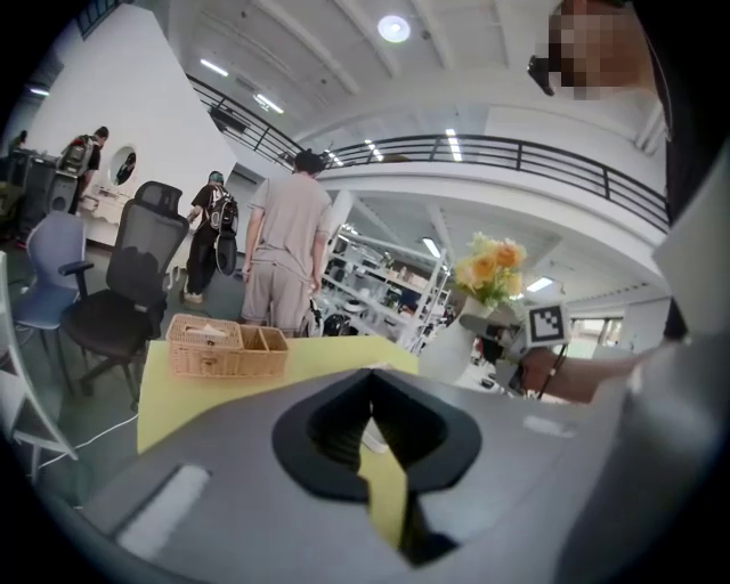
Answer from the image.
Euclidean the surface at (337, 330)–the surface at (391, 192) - 2.1 m.
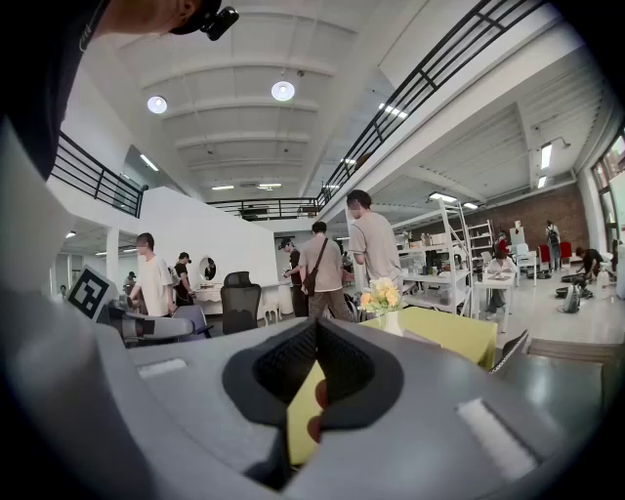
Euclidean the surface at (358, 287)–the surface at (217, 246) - 3.5 m.
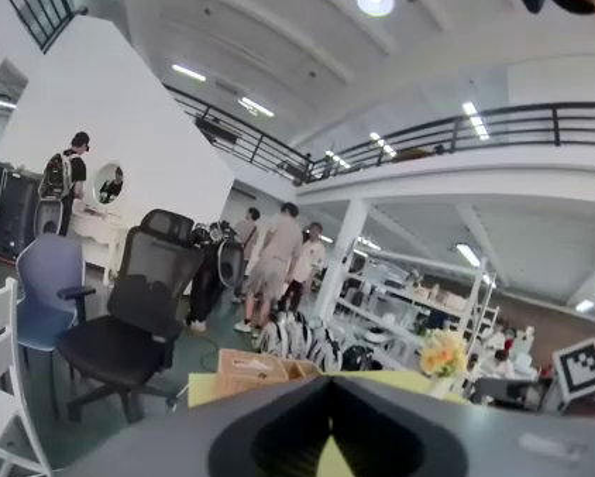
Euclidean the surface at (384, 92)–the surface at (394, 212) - 2.6 m.
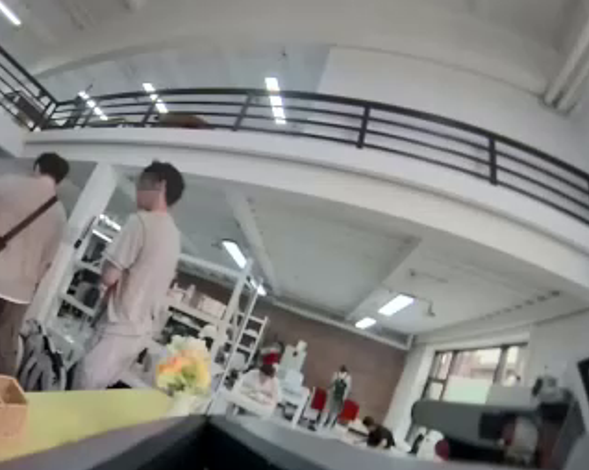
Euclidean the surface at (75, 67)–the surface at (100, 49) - 0.9 m.
